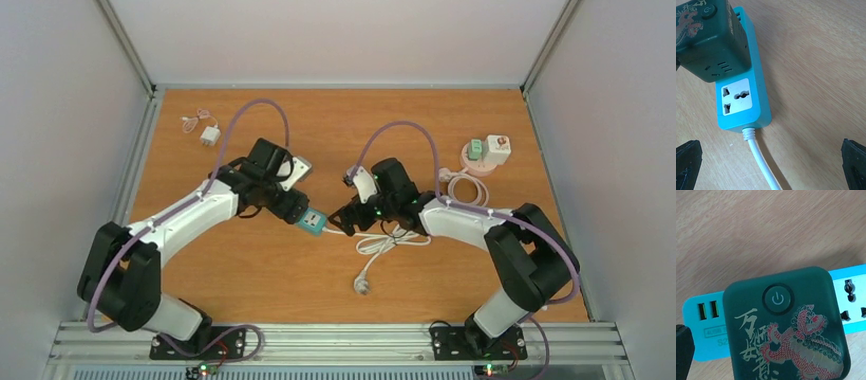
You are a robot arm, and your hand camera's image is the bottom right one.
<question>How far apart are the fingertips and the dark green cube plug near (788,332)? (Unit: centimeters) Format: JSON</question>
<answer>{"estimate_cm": 0.8}</answer>
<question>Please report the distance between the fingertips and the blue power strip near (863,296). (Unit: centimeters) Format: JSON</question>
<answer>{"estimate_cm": 9.0}</answer>
